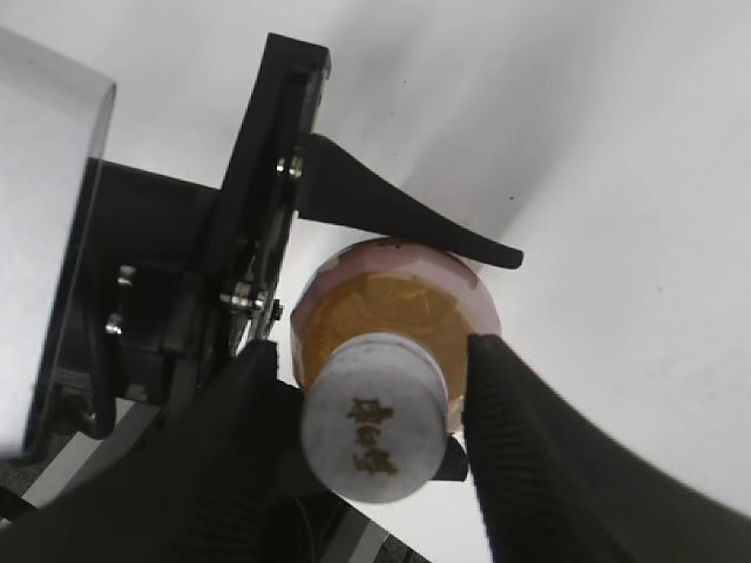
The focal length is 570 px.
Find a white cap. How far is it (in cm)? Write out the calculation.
Location: (373, 415)
Edges: (374, 333), (374, 502)
Size in the image = 502 − 333 = 169 px
Physical size ≈ 3.3 cm
Distance = focal length × physical size / size in the image = 570 × 3.3 / 169 = 11.1 cm
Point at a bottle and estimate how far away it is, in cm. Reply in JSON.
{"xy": [384, 317], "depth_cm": 14.8}
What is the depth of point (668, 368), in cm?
31.6
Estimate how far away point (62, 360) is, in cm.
15.5
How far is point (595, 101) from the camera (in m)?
0.30
